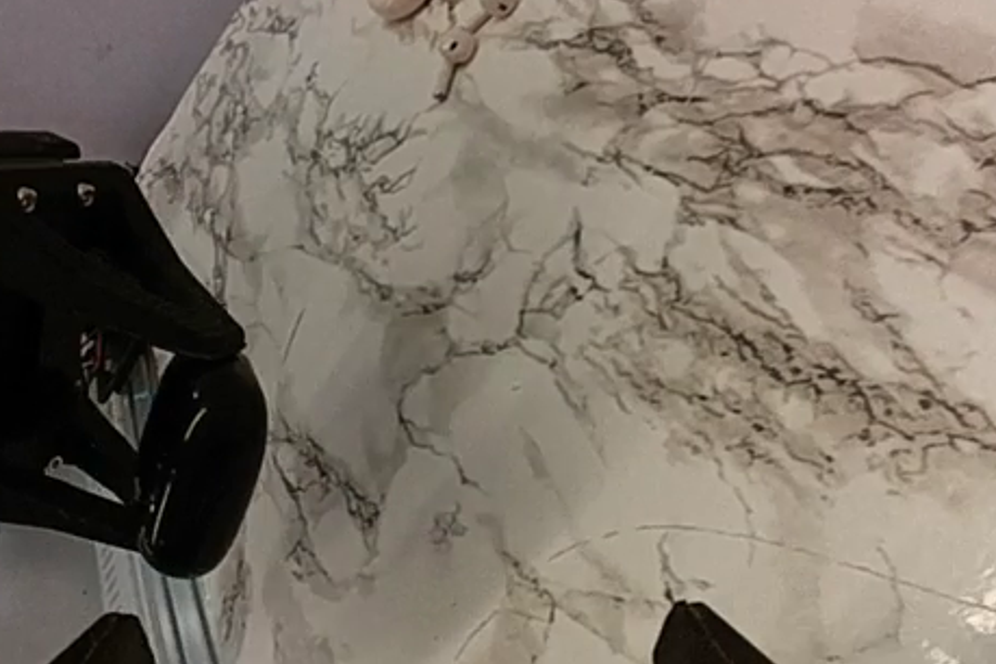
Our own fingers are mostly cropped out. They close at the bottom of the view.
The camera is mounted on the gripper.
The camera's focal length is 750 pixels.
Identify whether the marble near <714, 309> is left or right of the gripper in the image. It's right for the marble near <714, 309>.
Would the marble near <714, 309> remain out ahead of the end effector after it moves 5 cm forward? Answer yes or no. Yes.
